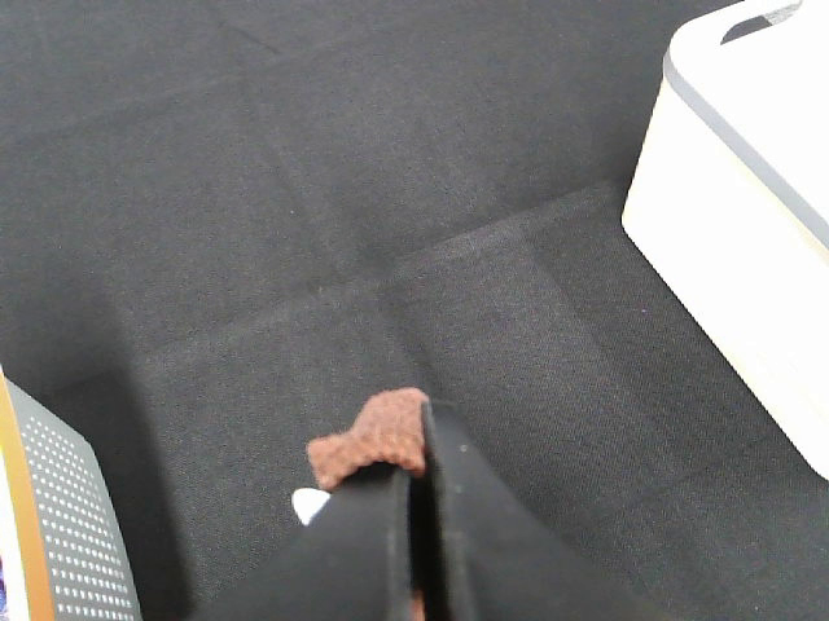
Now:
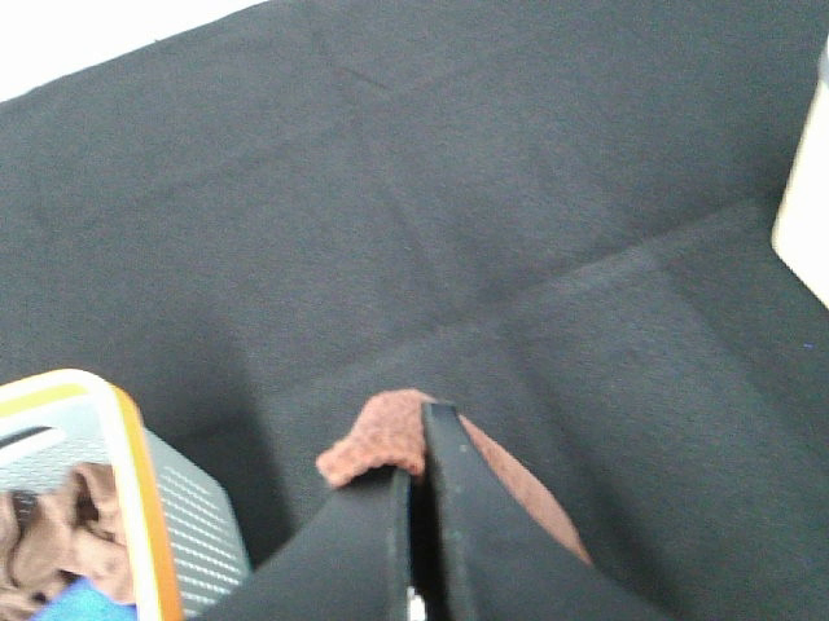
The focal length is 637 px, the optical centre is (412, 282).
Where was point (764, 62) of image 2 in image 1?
[626, 58]
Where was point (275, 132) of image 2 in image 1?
[157, 87]
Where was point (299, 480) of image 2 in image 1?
[174, 436]
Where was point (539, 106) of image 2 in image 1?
[425, 83]
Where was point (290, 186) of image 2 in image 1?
[172, 144]
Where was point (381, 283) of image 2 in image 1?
[264, 245]
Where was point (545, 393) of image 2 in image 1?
[417, 351]
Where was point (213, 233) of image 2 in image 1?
[85, 187]
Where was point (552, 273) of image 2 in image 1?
[429, 241]
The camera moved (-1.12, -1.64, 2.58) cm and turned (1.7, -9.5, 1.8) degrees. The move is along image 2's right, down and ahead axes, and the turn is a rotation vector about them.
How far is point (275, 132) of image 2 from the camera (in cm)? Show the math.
Same point in image 1: (157, 87)
Lens distortion: small
With the camera's turn undone = (157, 87) rotated by (-1.7, 9.5, -1.8) degrees = (269, 123)
Disparity in y = 123 - 132 = -9 px, too small to triangulate
Depth by eye ≈ 80.6 cm
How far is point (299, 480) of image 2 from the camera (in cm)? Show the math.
Same point in image 1: (174, 436)
Lens distortion: small
With the camera's turn undone = (174, 436) rotated by (-1.7, 9.5, -1.8) degrees = (292, 454)
Disparity in y = 454 - 480 = -26 px
Pixels from centre = 454 - 282 = 172 px
Depth = (focal length × move down - pixels from centre × move ahead) / disparity = (637 × (-1.64) - 172 × 2.58) / (-26) = (-1044.68 - 443.76) / (-26) = -1488.44 / (-26) = 57.2 cm
